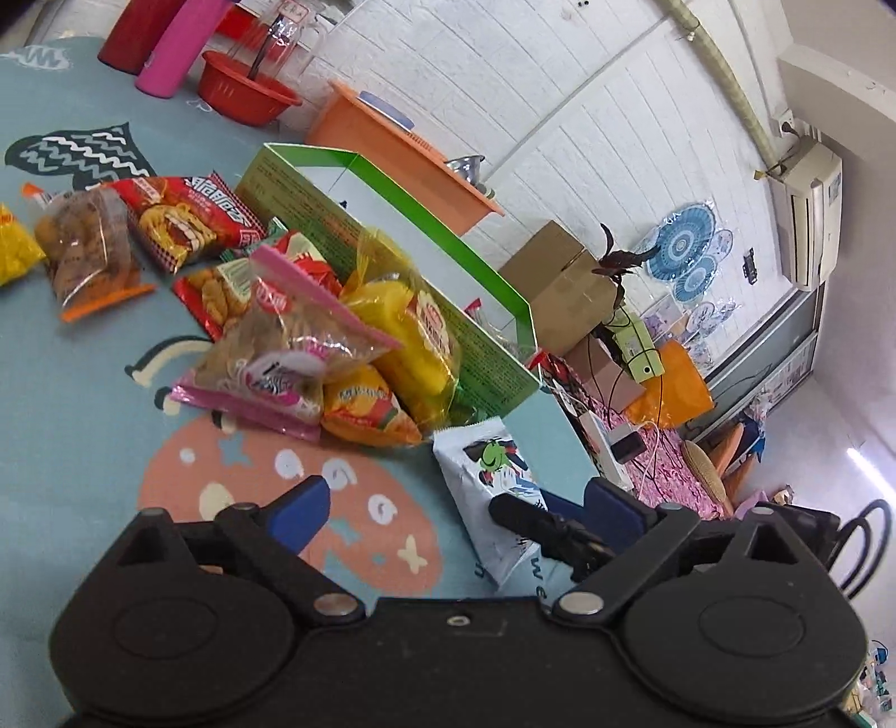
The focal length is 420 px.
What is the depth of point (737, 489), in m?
2.66
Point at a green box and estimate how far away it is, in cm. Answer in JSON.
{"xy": [275, 185], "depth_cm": 24.6}
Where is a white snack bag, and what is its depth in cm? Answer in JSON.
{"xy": [480, 461], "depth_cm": 23.6}
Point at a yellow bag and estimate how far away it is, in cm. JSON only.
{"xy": [362, 410], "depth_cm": 20.1}
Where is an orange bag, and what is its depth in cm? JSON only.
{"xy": [686, 400], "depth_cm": 124.0}
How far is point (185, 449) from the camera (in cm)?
14.3
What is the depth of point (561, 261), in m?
0.88
